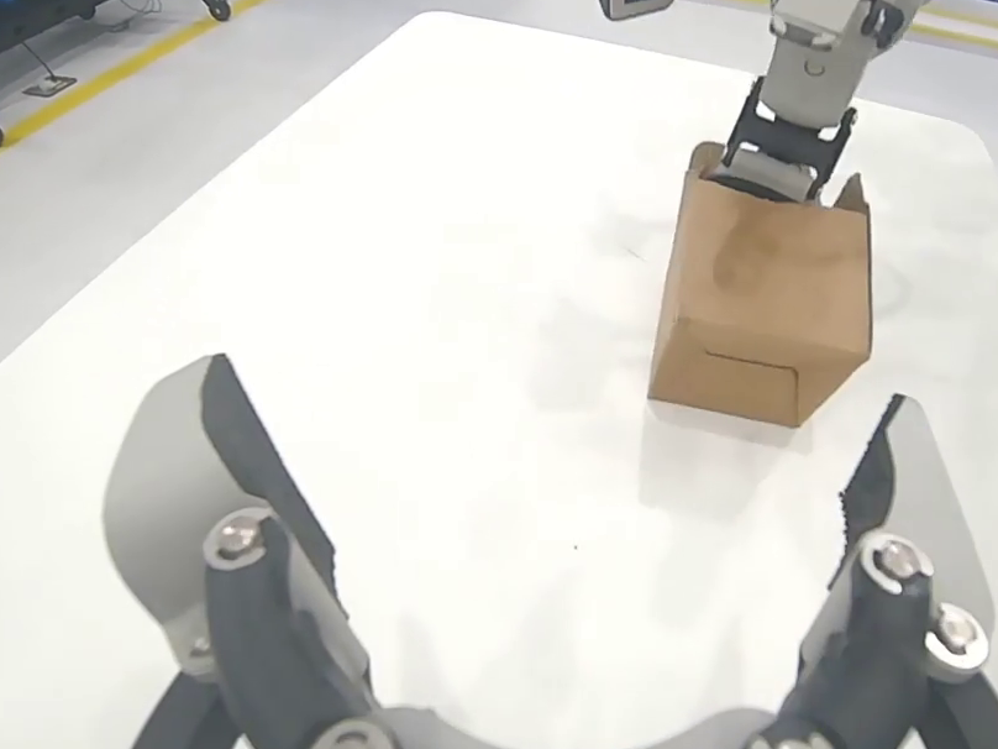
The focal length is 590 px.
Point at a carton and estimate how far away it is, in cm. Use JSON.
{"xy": [766, 302], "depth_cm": 25.2}
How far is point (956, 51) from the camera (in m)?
2.466
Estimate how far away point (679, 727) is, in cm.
20.6
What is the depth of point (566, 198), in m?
0.425
